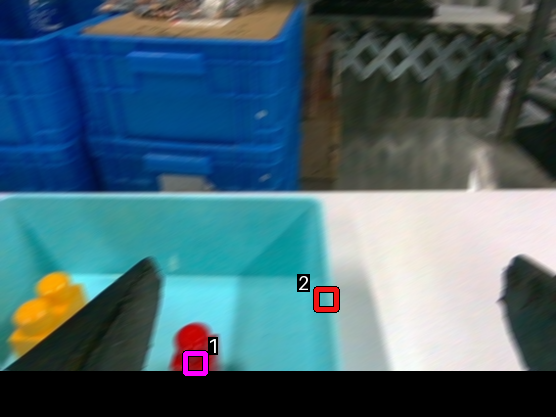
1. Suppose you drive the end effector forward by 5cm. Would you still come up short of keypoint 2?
yes
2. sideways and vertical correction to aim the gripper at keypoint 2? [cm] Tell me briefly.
Translate 1.7cm right and 16.3cm down.
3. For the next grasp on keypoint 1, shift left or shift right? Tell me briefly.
I'm going with left.
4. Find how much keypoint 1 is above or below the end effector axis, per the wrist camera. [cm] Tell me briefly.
About 21.3cm down.
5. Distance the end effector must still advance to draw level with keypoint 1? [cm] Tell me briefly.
Looks like 11.7cm.
